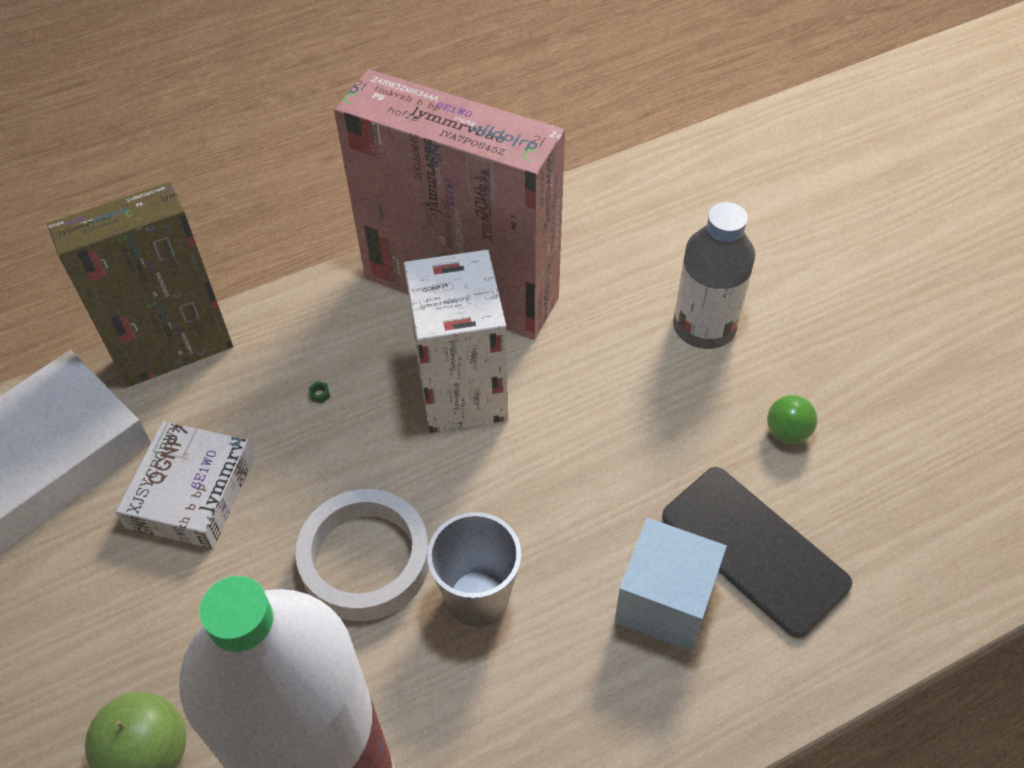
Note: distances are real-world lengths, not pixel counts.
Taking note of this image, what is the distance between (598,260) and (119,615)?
20.08 inches

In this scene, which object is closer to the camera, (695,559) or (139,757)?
(139,757)

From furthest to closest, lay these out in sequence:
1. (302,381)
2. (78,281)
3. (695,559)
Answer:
(302,381), (78,281), (695,559)

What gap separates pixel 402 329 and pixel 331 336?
0.063 m

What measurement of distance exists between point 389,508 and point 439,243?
0.227m

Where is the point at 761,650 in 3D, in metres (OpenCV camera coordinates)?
(0.181, 0.194, 0.799)

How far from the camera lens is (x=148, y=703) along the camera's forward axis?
727 millimetres

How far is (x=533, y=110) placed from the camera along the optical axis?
7.462 ft

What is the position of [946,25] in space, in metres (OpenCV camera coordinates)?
(0.957, -0.789, 2.418)

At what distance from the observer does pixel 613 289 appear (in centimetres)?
99.6

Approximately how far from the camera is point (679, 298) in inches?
36.83

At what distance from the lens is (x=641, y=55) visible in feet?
7.780

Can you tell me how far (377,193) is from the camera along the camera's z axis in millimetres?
899

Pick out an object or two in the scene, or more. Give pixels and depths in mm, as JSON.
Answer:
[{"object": "cup", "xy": [475, 566], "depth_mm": 827}, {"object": "ball", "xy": [792, 419], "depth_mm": 870}]

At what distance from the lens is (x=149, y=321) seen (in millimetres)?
892

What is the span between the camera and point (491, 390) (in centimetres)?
87.5

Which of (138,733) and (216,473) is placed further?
(216,473)

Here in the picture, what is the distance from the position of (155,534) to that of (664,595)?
396mm
